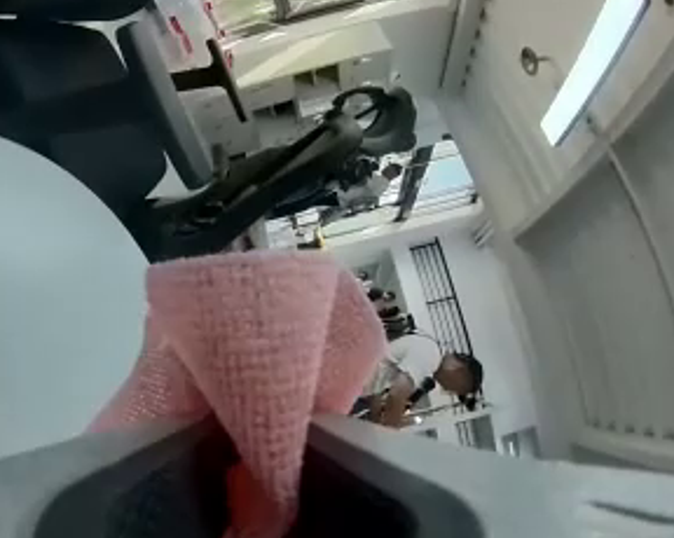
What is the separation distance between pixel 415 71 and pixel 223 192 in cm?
355.3

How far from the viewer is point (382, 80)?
2996 mm

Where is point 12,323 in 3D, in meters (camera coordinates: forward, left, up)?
(0.161, 0.197, -0.039)

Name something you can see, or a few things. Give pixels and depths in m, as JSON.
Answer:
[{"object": "bunched pink cloth", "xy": [258, 338], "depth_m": 0.078}]

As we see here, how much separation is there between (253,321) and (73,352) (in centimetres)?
22.6

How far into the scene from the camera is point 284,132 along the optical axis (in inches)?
127.85

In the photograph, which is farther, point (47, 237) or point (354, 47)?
point (354, 47)

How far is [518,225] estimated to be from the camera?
3216 mm

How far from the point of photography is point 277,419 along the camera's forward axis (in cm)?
8.3

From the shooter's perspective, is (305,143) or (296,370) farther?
(305,143)

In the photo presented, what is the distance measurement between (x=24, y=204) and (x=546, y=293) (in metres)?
3.780

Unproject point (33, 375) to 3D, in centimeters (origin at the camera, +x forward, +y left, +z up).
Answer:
(17.0, 18.8, -7.4)

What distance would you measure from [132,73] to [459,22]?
366.9 centimetres

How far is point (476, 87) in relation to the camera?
3.526 meters

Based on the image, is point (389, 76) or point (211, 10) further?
point (389, 76)

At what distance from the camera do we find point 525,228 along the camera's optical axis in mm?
3131

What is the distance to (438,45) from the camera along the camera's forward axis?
10.735 ft

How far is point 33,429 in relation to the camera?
16.1cm
